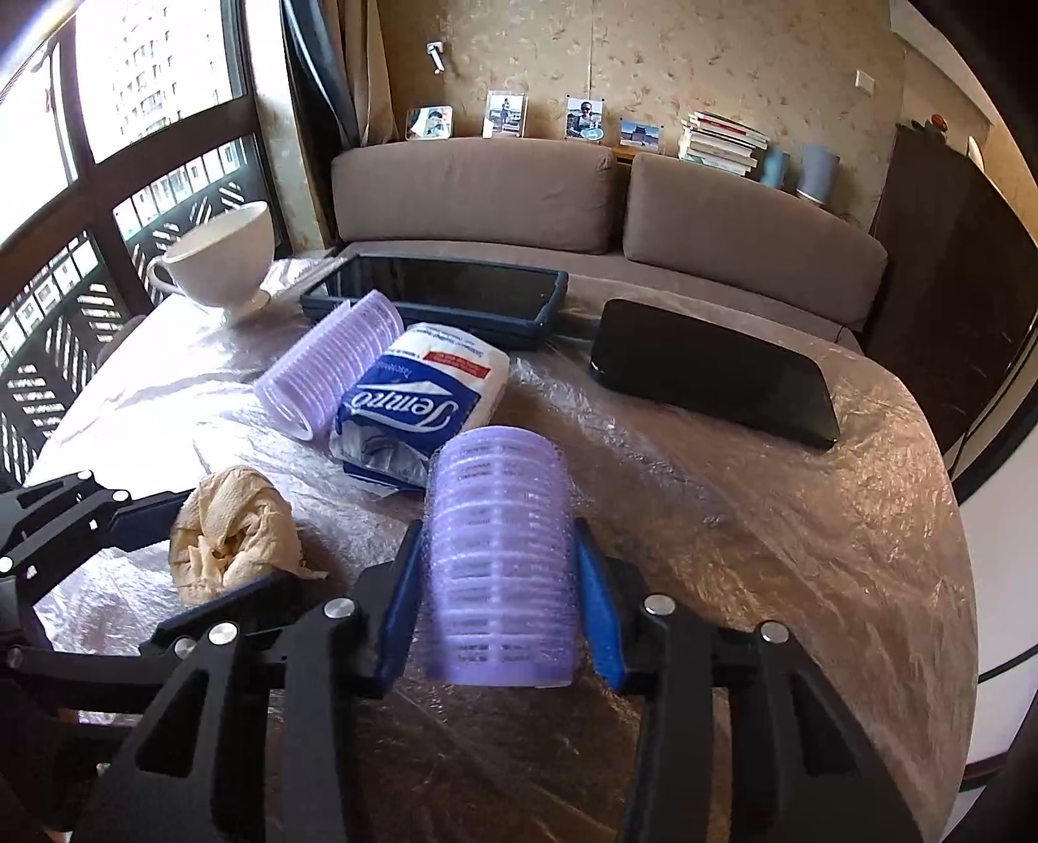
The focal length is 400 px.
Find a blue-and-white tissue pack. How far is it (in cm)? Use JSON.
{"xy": [438, 384], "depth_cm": 14.9}
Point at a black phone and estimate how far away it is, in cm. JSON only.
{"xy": [650, 352], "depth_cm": 18.6}
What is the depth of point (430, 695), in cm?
10.3
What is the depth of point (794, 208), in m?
0.753
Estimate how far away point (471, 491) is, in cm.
10.2
